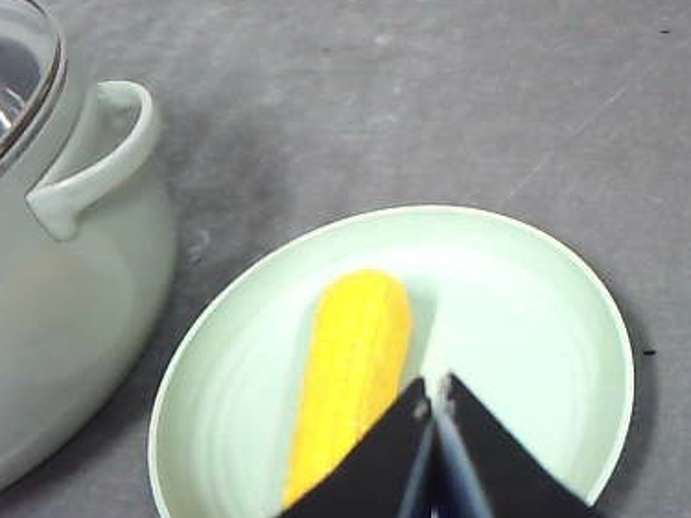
<question>What distance is the spot at pixel <686, 303> from the camera at?
(1) 54 cm
(2) 36 cm
(3) 23 cm</question>
<answer>(2)</answer>
<question>how far away is the spot at pixel <636, 294> from the camera in this shot
(1) 37 cm
(2) 71 cm</question>
<answer>(1)</answer>
<question>Please report the distance between the lens and the spot at pixel <214, 214>.
(1) 5 cm
(2) 48 cm
(3) 23 cm
(4) 11 cm</question>
<answer>(2)</answer>
<question>Which is farther out, the spot at pixel <120, 157> or the spot at pixel <15, 54>?
(1) the spot at pixel <15, 54>
(2) the spot at pixel <120, 157></question>
<answer>(1)</answer>
<question>Tell me how far into the scene the spot at pixel <656, 190> sits, measured from the camera.
(1) 41 cm
(2) 27 cm
(3) 18 cm</question>
<answer>(1)</answer>
